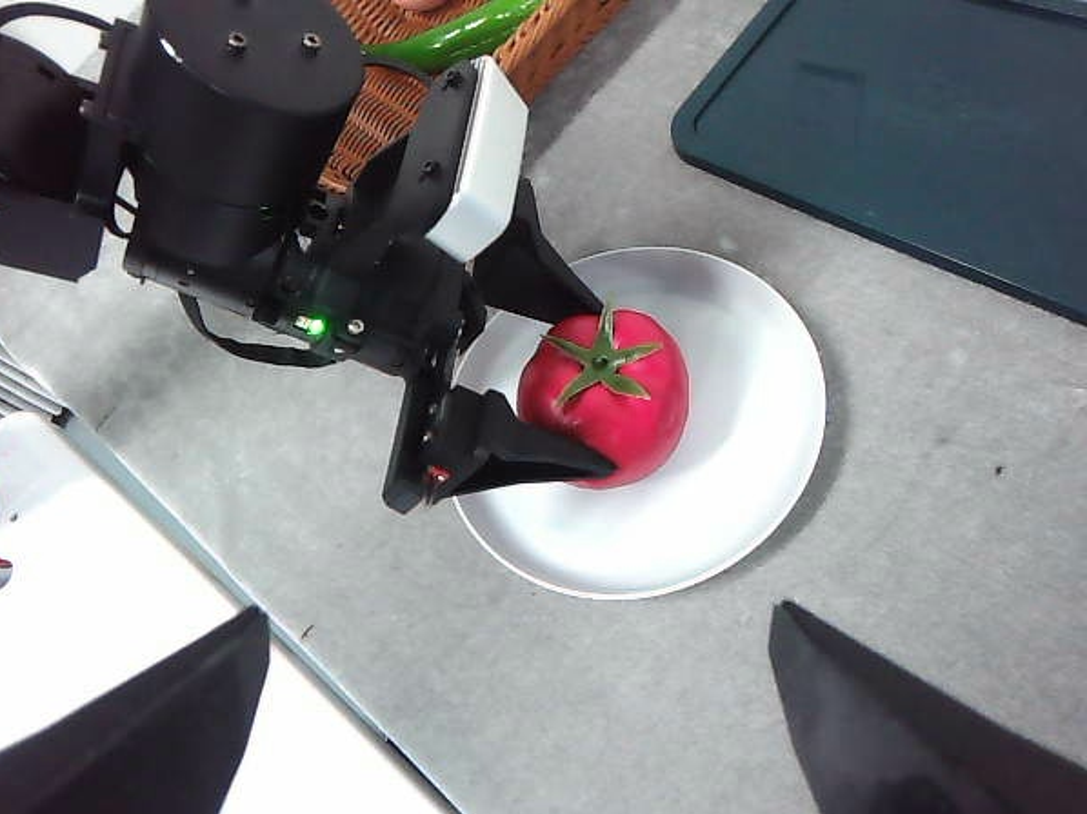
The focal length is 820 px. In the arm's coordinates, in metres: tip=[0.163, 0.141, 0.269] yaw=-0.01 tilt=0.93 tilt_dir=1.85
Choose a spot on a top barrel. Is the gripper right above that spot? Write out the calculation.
Top barrel: pixel (242, 93)
Spot straight below the gripper: (739, 792)
Error right in the image ≈ -0.075 m
Error up in the image ≈ 0.143 m
Image right, in the arm's axes = (cos(yaw), sin(yaw)) = (cos(-0.01), sin(-0.01)) = (1.000, -0.010)
Image up, in the arm's axes = (-sin(yaw), cos(yaw)) = (0.010, 1.000)
Move = error right × image right + error up × image up = -0.075 × (1.000, -0.010) + 0.143 × (0.010, 1.000) = (-0.074, 0.144) m
Target = tip + move = (0.163, 0.141) + (-0.074, 0.144) = (0.089, 0.285) m
Distance to move = √((-0.074)² + 0.144²) = 0.162 m
Lined up (within 0.02 m)? 0.162 ≥ 0.02, so no
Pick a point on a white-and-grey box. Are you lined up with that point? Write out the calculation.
White-and-grey box: pixel (88, 618)
Spot straight below the gripper: (739, 792)
Error right in the image ≈ -0.351 m
Error up in the image ≈ 0.097 m
Image right, in the arm's axes = (cos(yaw), sin(yaw)) = (cos(-0.01), sin(-0.01)) = (1.000, -0.010)
Image up, in the arm's axes = (-sin(yaw), cos(yaw)) = (0.010, 1.000)
Move = error right × image right + error up × image up = -0.351 × (1.000, -0.010) + 0.097 × (0.010, 1.000) = (-0.350, 0.101) m
Target = tip + move = (0.163, 0.141) + (-0.350, 0.101) = (-0.187, 0.242) m
Distance to move = √((-0.350)² + 0.101²) = 0.364 m
Lined up (within 0.02 m)? 0.364 ≥ 0.02, so no
